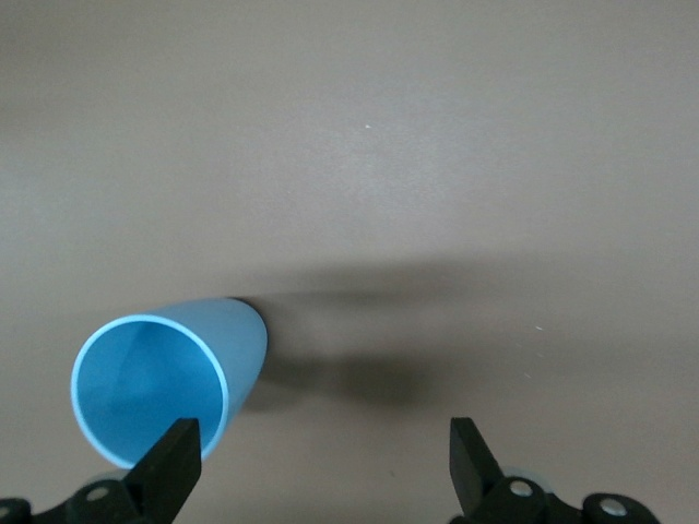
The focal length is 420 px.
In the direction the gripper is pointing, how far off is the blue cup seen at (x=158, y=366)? Approximately 10.4 cm.
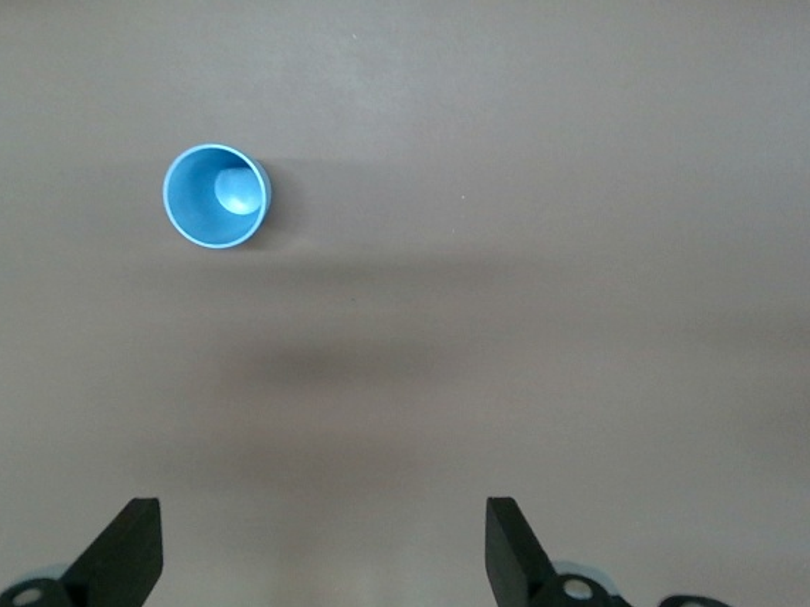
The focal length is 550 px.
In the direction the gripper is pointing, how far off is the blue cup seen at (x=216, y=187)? Approximately 36.6 cm.
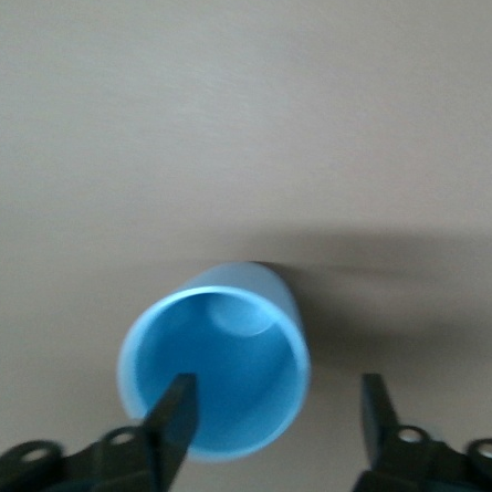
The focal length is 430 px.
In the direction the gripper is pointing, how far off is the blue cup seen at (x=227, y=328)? Approximately 11.0 cm.
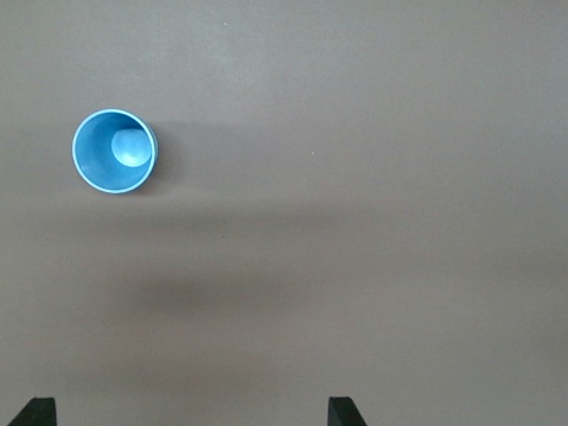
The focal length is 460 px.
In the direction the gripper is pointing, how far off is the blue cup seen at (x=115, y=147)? Approximately 38.3 cm.
